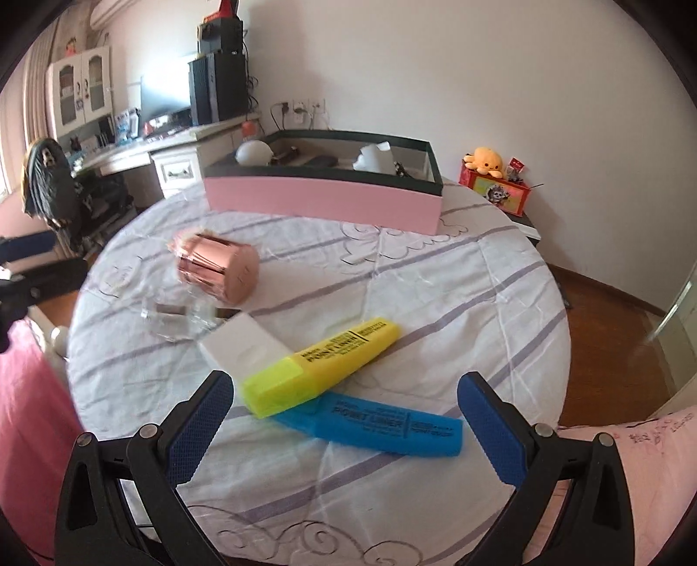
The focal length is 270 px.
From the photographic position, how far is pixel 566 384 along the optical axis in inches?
5.62

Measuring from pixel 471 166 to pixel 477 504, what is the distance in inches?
49.52

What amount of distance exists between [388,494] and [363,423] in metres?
0.04

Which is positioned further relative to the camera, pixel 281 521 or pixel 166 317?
pixel 166 317

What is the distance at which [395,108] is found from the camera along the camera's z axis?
1.05 metres

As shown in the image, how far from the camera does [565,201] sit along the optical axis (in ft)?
3.55

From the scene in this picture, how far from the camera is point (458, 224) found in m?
0.29

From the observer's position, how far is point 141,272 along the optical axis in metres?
0.21

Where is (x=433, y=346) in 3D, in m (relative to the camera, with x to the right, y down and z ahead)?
(0.059, 0.032, 0.167)

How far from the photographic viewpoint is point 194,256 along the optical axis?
17.3 centimetres

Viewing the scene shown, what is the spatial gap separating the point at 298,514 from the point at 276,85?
1.59 metres

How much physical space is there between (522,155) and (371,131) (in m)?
0.81

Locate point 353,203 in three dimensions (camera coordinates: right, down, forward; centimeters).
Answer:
(1.0, -9.8, 26.7)

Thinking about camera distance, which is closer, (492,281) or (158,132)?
(492,281)

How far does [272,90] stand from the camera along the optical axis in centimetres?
107.8

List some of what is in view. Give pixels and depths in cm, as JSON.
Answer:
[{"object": "yellow plush", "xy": [486, 159], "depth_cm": 95.4}, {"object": "blue highlighter", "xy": [375, 425], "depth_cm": 11.8}, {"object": "yellow highlighter", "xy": [323, 366], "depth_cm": 12.8}]

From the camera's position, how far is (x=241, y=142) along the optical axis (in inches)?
43.73

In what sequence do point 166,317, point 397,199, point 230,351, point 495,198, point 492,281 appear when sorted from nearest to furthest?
1. point 230,351
2. point 166,317
3. point 492,281
4. point 397,199
5. point 495,198
